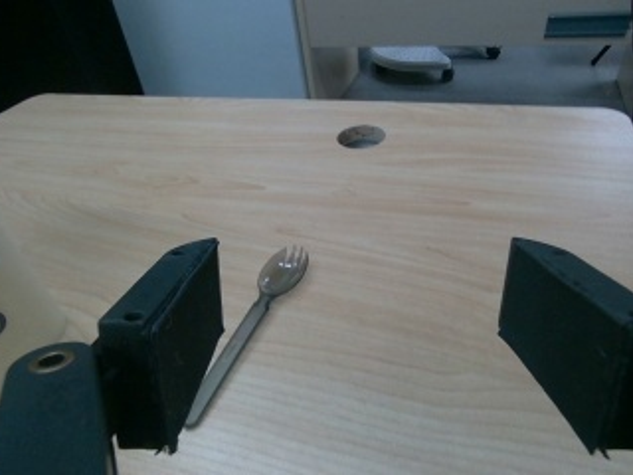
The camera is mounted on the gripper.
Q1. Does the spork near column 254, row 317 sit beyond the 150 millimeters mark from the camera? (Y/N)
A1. Y

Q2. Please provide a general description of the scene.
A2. A light wood-grain table carries a single utensil with a rounded, pronged head, lying between two dark gripper fingers. There is a hole near the far edge of the tabletop. Beyond the table, pale panels and part of a wheeled object on the floor can be seen.

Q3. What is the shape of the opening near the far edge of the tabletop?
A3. The opening is round, appearing as an oval from this angle.

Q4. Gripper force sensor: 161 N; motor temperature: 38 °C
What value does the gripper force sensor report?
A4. 161 N

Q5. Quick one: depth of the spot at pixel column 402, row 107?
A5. 476 millimeters

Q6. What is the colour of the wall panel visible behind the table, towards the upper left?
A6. Pale blue-grey

